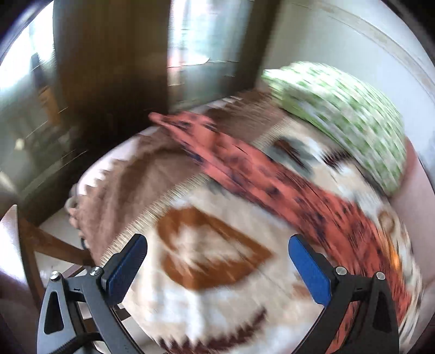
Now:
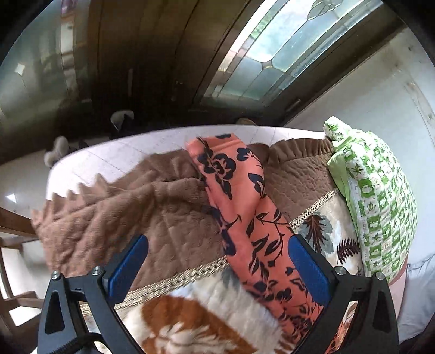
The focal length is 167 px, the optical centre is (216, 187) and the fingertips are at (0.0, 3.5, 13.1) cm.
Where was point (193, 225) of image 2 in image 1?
[175, 160]
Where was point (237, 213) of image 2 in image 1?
[198, 143]
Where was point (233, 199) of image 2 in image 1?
[193, 137]
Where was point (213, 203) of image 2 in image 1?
[181, 142]
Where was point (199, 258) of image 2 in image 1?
[184, 176]
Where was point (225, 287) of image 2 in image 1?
[213, 193]
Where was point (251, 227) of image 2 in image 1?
[215, 150]
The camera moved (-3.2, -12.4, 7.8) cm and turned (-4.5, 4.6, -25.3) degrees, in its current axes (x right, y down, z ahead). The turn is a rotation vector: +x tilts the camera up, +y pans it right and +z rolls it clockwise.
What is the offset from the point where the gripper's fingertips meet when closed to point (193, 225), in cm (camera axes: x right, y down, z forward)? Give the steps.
In image 1: (175, 160)
Lens distortion: small
Corrected for the turn = (175, 160) rotated by (4.5, -4.6, 25.3) degrees = (179, 127)
Disparity in y = 127 − 225 = -98 px
Pixels from centre = 127 − 187 = -60 px
Depth = (focal length × move down − pixels from centre × move ahead) ÷ disparity = (167 × (-12.4) − (-60) × 7.8) ÷ (-98) = (-2070.8 − (-468)) ÷ (-98) = -1602.8 ÷ (-98) = 16.4 cm
Right of the camera = (x − centre x) × depth ÷ focal length = (193 − 216) × 16.4 ÷ 167 = -2.3 cm
Down from the camera = (y − centre y) × depth ÷ focal length = (225 − 187) × 16.4 ÷ 167 = 3.7 cm
Offset = (right, down, depth) − fingertips = (-2.3, 3.7, 16.4) − (0.0, 3.5, 13.1) = (-2.3, 0.2, 3.3) cm
Between the fingers? no
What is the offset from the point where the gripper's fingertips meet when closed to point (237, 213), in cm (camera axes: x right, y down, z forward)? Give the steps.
In image 1: (198, 143)
Lens distortion: small
Corrected for the turn = (198, 143) rotated by (4.5, -4.6, 25.3) degrees = (208, 122)
Disparity in y = 122 − 213 = -91 px
Pixels from centre = 122 − 187 = -65 px
Depth = (focal length × move down − pixels from centre × move ahead) ÷ disparity = (167 × (-12.4) − (-65) × 7.8) ÷ (-91) = (-2070.8 − (-507)) ÷ (-91) = -1563.8 ÷ (-91) = 17.2 cm
Right of the camera = (x − centre x) × depth ÷ focal length = (237 − 216) × 17.2 ÷ 167 = 2.2 cm
Down from the camera = (y − centre y) × depth ÷ focal length = (213 − 187) × 17.2 ÷ 167 = 2.7 cm
Offset = (right, down, depth) − fingertips = (2.2, 2.7, 17.2) − (0.0, 3.5, 13.1) = (2.2, -0.8, 4.1) cm
Between the fingers? no
